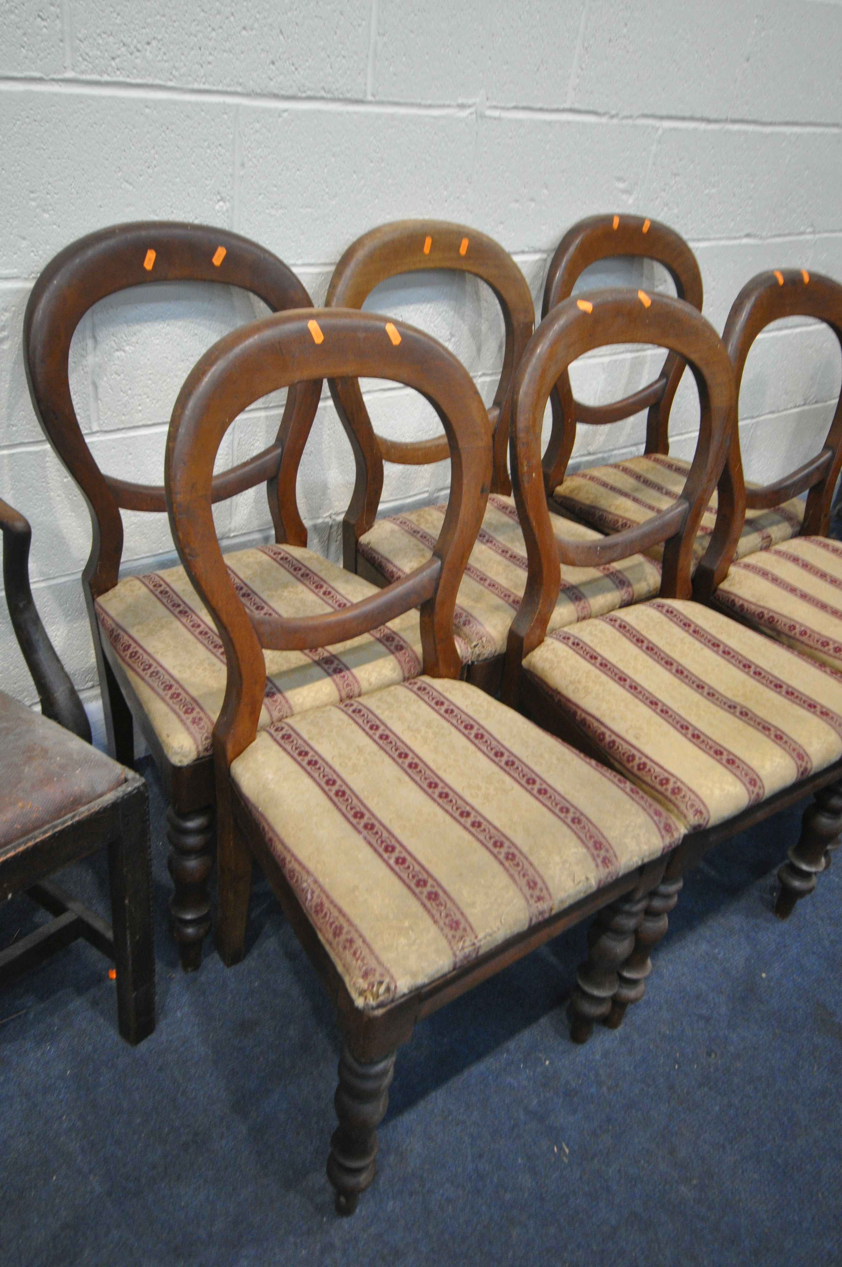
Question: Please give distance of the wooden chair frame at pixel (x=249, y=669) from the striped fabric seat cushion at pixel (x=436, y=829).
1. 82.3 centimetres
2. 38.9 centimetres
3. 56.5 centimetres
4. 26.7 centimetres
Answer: 4

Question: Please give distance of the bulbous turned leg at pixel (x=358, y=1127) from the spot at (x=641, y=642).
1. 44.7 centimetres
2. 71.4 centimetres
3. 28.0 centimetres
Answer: 2

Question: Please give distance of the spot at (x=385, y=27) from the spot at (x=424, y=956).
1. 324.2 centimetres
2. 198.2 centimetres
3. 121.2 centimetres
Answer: 3

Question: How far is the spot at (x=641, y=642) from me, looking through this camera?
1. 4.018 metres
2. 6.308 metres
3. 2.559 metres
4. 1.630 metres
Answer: 4

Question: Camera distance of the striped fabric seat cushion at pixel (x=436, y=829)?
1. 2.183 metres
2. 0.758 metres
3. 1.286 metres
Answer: 3

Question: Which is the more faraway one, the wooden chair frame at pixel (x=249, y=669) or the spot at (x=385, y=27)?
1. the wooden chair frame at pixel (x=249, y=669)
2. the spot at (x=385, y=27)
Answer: 2

